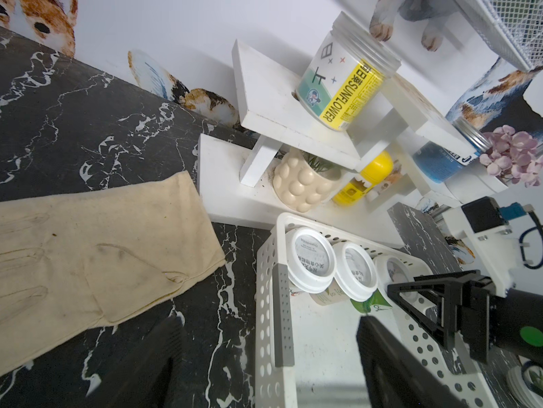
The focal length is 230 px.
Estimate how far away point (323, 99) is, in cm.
25.4
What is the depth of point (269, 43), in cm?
38.2
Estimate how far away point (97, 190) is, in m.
0.249
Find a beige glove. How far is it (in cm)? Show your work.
Position in the image: (60, 260)
Endpoints: (31, 198), (90, 328)
Size in the image = sqrt((90 - 31)^2 + (328 - 198)^2) = 143 px
Actual size: about 12.5 cm
Depth = focal length * actual size / size in the image = 230 * 12.5 / 143 = 20.1 cm
